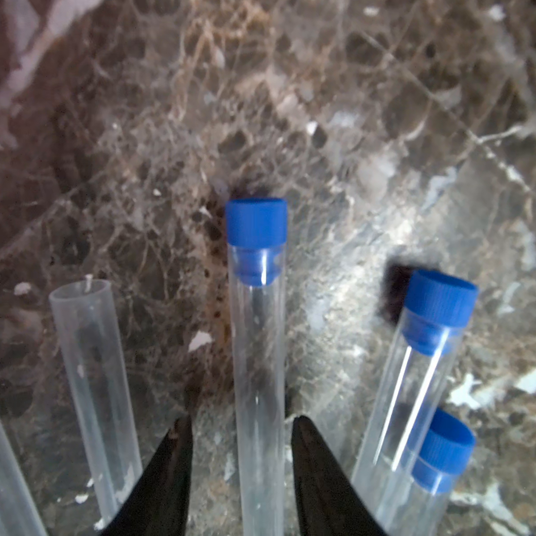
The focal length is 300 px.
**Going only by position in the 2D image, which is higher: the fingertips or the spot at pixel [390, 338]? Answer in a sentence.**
In the 2D image, the spot at pixel [390, 338] appears higher than the fingertips.

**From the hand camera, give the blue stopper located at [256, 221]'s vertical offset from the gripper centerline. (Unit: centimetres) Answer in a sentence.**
Aligning the fingers with the blue stopper located at [256, 221], as seen in the wrist camera, takes a vertical move of 6.4 centimeters up.

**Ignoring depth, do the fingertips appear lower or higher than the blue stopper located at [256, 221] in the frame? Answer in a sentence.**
The fingertips are lower in the frame.

